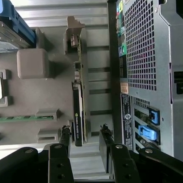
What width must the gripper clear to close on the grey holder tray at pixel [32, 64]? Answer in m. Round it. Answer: I'd estimate 0.03 m.
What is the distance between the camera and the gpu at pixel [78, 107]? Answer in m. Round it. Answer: It's 0.23 m away.
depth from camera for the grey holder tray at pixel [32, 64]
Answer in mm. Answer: The depth is 161 mm.
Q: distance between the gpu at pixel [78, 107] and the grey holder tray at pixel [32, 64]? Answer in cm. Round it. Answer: Best guess: 10 cm.
